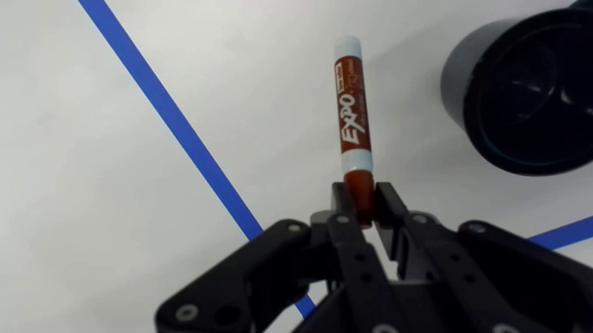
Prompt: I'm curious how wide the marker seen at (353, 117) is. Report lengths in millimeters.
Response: Approx. 16 mm

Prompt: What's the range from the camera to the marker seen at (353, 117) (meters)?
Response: Approx. 0.186 m

